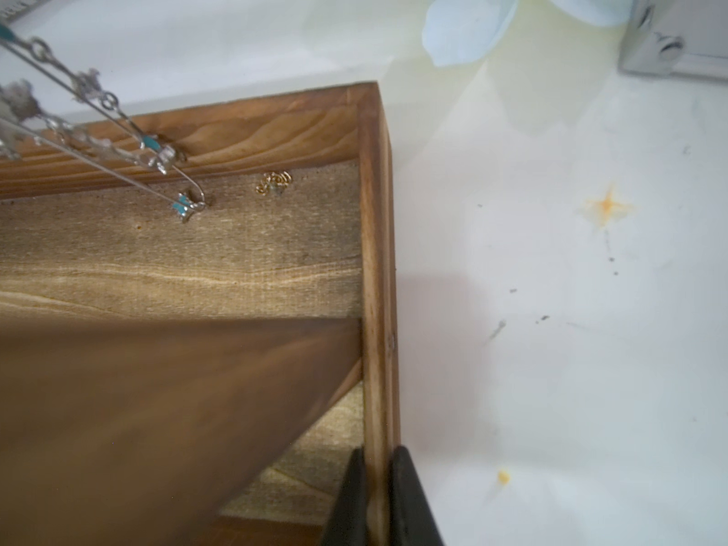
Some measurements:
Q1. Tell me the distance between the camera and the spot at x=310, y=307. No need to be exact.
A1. 131 millimetres

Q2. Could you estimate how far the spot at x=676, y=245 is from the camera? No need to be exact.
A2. 106 millimetres

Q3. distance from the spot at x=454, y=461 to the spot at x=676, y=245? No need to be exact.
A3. 111 millimetres

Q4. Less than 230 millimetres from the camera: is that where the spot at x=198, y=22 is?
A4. Yes

